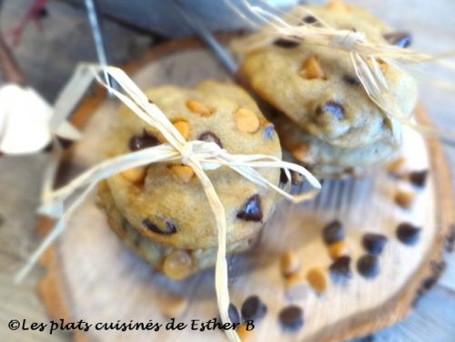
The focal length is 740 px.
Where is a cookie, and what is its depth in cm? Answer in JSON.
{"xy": [177, 185], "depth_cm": 24.7}
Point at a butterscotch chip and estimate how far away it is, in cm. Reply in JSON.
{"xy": [177, 264], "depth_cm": 26.7}
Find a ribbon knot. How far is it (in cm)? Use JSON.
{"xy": [347, 40], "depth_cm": 25.1}
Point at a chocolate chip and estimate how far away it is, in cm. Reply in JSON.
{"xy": [156, 230], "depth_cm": 25.0}
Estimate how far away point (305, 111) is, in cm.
25.7
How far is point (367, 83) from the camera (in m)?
0.253
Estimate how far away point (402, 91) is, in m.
0.262
